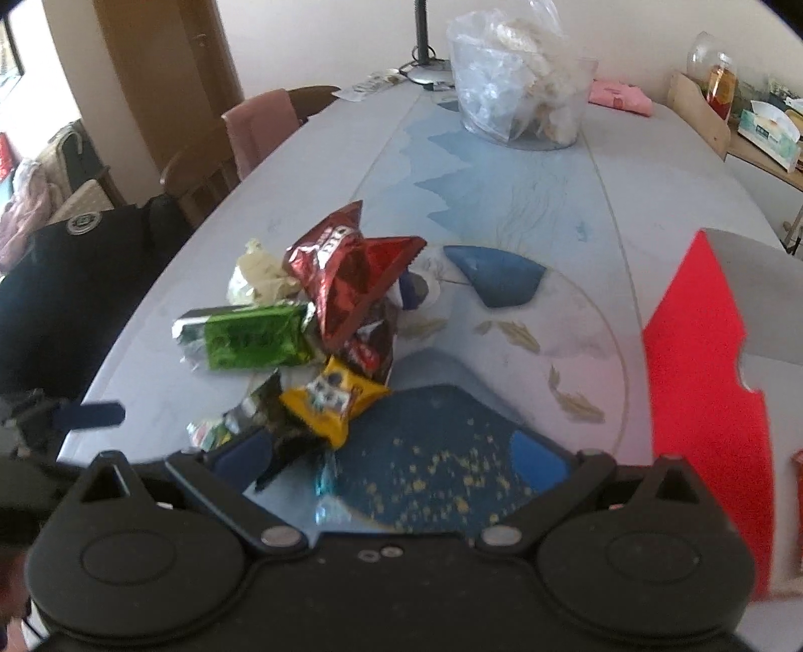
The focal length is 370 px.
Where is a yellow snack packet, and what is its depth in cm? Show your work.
Pixel: (339, 394)
Edges: (307, 424), (354, 372)
Size in the image = sqrt((354 - 307)^2 + (424 - 372)^2) = 70 px
Actual size ≈ 4.3 cm
Distance = focal length * actual size / size in the image = 370 * 4.3 / 70 = 22.7 cm
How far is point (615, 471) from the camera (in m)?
0.08
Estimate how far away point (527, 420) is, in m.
0.23
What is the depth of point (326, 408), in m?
0.22
